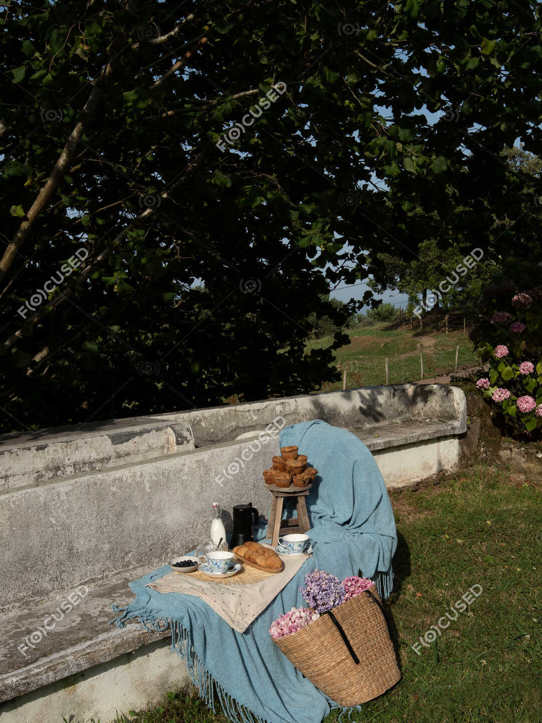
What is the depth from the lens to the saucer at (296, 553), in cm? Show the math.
Opposite edges: (275, 550), (312, 549)
Actual span across the view ≈ 22.2 cm
Span in pixels = sqrt((312 - 275)^2 + (550 - 549)^2) = 37 px
Focal length ≈ 650 px
Depth = focal length * actual span / span in pixels = 650 * 22.2 / 37 = 390.0 cm
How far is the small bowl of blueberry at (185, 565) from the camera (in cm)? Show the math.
Opposite edges: (169, 563), (199, 563)
Actual span across the view ≈ 16.7 cm
Span in pixels = 199 - 169 = 30 px
Depth = focal length * actual span / span in pixels = 650 * 16.7 / 30 = 361.8 cm
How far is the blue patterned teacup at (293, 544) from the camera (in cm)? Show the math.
Opposite edges: (277, 545), (311, 544)
Actual span across the view ≈ 20.4 cm
Span in pixels = sqrt((311 - 277)^2 + (545 - 544)^2) = 34 px
Depth = focal length * actual span / span in pixels = 650 * 20.4 / 34 = 390.0 cm
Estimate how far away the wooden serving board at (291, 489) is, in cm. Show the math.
Opposite edges: (264, 486), (312, 486)
Actual span across the view ≈ 29.9 cm
Span in pixels = 312 - 264 = 48 px
Depth = focal length * actual span / span in pixels = 650 * 29.9 / 48 = 404.9 cm
